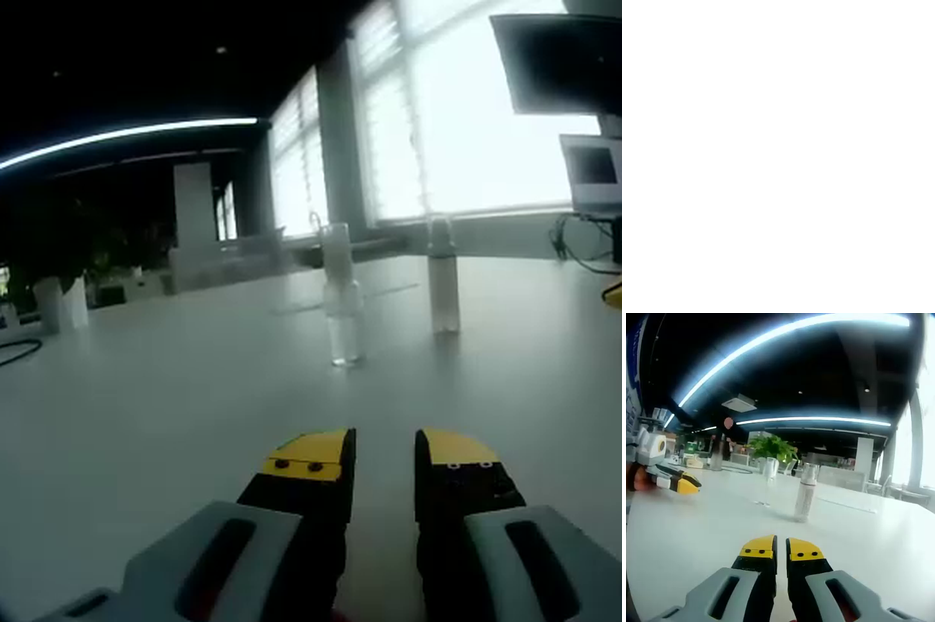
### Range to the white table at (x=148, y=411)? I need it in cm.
23.6 cm from the camera.

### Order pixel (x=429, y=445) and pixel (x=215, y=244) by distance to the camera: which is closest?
It's pixel (x=429, y=445).

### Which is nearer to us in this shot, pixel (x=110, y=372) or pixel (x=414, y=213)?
Pixel (x=110, y=372), by the look of it.

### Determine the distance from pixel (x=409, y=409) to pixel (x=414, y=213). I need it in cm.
Estimated: 194.6 cm.

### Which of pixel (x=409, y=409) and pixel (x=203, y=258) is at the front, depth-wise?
Pixel (x=409, y=409) is the nearer one.

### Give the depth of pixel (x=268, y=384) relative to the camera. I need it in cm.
That's 27.2 cm.

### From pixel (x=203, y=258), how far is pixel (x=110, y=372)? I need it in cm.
Roughly 90.4 cm in a straight line.

